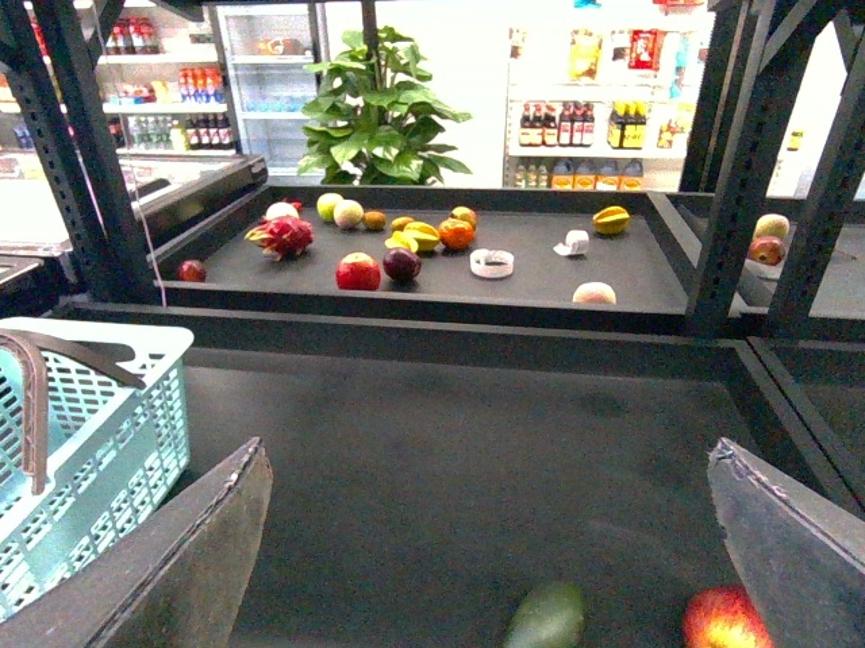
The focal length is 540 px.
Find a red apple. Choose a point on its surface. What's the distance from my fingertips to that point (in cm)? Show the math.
Where the fingertips would meet: at (475, 451), depth ~ 10.0 cm
Red apple: at (358, 273), depth ~ 108.0 cm
Ahead = object depth - fingertip depth = 108.0 - 10.0 = 98.0 cm
Right of the fingertips ~ -15.6 cm
Down from the fingertips ~ -13.7 cm
Total distance = sqrt(ahead**2 + right**2 + down**2) = sqrt(98.0**2 + (-15.6)**2 + (-13.7)**2) = 100.2 cm
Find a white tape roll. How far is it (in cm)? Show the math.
Pixel: (491, 263)
Edges: (471, 262), (513, 266)
Span in the image = sqrt((513 - 471)**2 + (266 - 262)**2) = 42 px
True span ~ 9.3 cm
Depth = focal length * true span / span in the image = 540 * 9.3 / 42 = 119.6 cm
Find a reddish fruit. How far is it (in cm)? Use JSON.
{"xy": [191, 270], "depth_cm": 110.9}
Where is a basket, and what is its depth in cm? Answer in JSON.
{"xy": [118, 439], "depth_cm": 52.9}
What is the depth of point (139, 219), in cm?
110.7
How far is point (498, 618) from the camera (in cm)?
51.9
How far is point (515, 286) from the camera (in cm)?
113.4
